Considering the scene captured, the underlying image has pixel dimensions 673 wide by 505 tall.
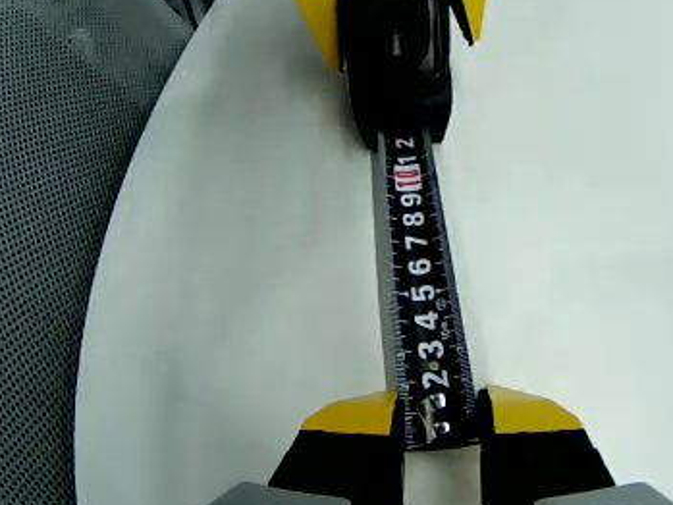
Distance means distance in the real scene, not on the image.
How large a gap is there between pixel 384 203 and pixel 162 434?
0.129 metres

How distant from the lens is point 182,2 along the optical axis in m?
1.107

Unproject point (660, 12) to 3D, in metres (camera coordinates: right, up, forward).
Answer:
(0.236, 0.179, 0.196)

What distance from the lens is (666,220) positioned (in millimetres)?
130

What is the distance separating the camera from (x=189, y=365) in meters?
0.153

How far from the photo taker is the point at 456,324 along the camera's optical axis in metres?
0.128

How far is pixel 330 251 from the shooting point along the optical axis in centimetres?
16.2

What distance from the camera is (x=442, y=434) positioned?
0.109 metres

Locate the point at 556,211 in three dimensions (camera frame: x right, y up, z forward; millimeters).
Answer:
(87, 15, 146)

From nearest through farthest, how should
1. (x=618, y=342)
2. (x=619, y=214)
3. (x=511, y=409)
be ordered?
(x=511, y=409) < (x=618, y=342) < (x=619, y=214)

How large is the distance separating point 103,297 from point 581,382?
0.208 metres

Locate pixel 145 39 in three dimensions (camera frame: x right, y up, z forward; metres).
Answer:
(-0.159, 0.155, 0.265)

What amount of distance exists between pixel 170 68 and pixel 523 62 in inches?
10.31

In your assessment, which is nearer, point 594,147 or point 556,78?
point 594,147

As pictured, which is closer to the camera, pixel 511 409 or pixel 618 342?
pixel 511 409

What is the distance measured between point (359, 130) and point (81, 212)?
0.570ft

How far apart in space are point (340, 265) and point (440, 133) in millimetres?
72

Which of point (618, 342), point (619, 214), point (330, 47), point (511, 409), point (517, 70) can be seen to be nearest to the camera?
point (511, 409)

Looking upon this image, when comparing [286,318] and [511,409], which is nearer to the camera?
[511,409]

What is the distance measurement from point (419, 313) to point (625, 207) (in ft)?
0.324

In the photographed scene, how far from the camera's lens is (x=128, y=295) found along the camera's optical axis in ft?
0.580

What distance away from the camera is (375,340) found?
14.1 cm

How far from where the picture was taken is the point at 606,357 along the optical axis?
4.54 inches
